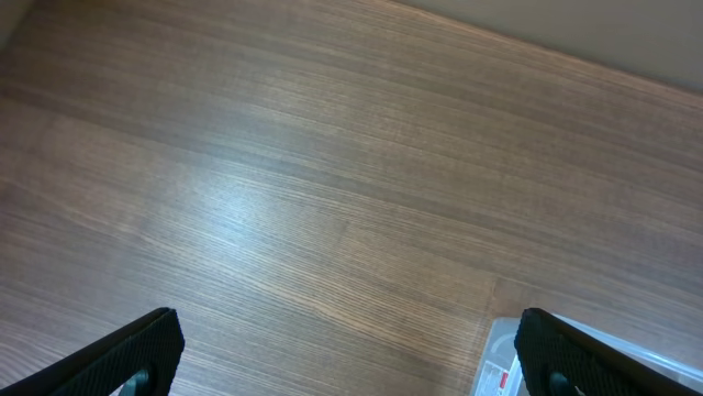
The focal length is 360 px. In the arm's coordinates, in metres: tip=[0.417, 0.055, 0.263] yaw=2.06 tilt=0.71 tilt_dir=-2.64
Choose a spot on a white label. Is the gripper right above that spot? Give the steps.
White label: at (494, 374)
Going straight down, the gripper lands at: (352, 299)
Error right in the picture ~ 0.139 m
Error up in the picture ~ -0.069 m
Picture right, in the arm's axes = (cos(yaw), sin(yaw)) = (cos(2.06), sin(2.06)) = (-0.470, 0.883)
Picture up, in the arm's axes = (-sin(yaw), cos(yaw)) = (-0.883, -0.470)
Move = error right * picture right + error up * picture up = 0.139 * (-0.470, 0.883) + (-0.069) * (-0.883, -0.470) = (-0.004, 0.155) m
Goal = tip + move = (0.417, 0.055) + (-0.004, 0.155) = (0.413, 0.210) m
Distance to move = sqrt((-0.004)**2 + 0.155**2) = 0.155 m
Lined up (within 0.02 m)? 0.155 >= 0.02, so no
